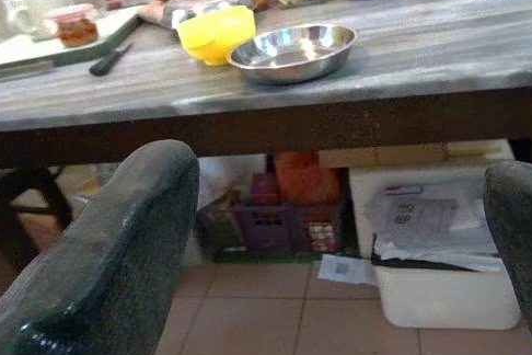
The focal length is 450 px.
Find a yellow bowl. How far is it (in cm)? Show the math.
Location: (209, 36)
Edges: (184, 48), (254, 27)
Size in the image = sqrt((254 - 184)^2 + (48 - 27)^2) = 73 px
Real size ≈ 9.5 cm
Distance from the camera = focal length * real size / size in the image = 450 * 9.5 / 73 = 58.6 cm
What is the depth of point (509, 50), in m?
0.50
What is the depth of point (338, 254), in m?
1.23
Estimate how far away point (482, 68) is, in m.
0.47
